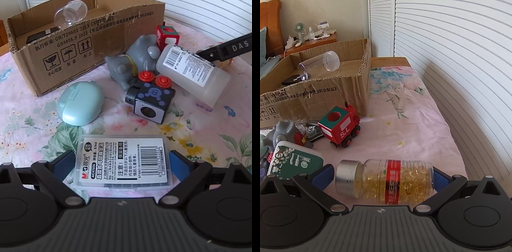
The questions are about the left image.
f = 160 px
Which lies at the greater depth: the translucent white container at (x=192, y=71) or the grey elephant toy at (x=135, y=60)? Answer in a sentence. The grey elephant toy is farther.
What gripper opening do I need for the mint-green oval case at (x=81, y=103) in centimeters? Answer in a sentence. That'd be about 5.3 cm.
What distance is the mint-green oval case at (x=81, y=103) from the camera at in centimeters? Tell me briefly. About 17.0 cm from the camera.
